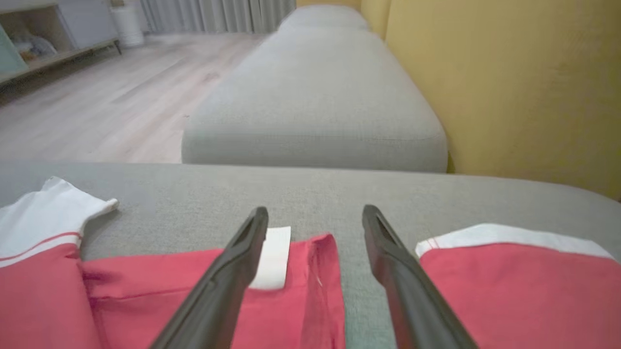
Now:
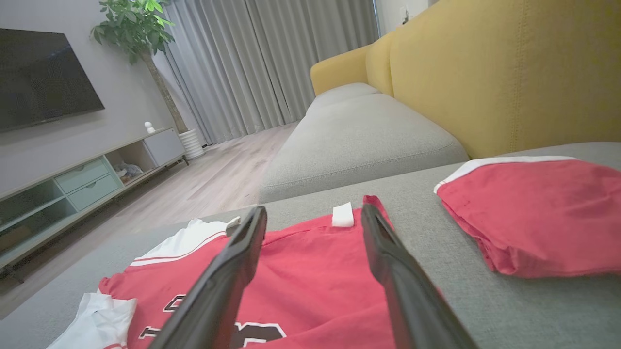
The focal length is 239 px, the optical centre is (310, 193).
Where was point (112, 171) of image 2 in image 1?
[7, 41]
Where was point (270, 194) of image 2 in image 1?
[199, 142]
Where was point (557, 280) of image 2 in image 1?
out of view
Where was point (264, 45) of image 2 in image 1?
out of view
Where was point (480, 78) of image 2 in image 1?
[503, 63]
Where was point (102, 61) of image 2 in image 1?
out of view
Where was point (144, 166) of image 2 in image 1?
[58, 44]
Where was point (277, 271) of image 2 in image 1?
out of view
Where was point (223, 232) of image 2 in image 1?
[73, 234]
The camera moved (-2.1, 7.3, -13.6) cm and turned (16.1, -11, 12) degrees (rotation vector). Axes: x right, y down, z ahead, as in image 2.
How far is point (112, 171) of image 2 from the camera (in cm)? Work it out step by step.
In image 1: (7, 41)
Lens distortion: too large to triangulate
Depth ~ 200.9 cm
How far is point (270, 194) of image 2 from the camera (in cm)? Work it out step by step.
In image 1: (199, 142)
Lens distortion: small
Corrected for the turn = (199, 142) rotated by (-16.1, 11, -12) degrees = (251, 229)
Disparity in y = 229 - 194 = 35 px
Pixels from centre = 229 - 193 = 36 px
Depth = (focal length * move down - pixels from centre * move ahead) / disparity = (239 * 7.3 - 36 * (-13.6)) / 35 = (1744.7 - (-489.6)) / 35 = 2234.3 / 35 = 63.8 cm
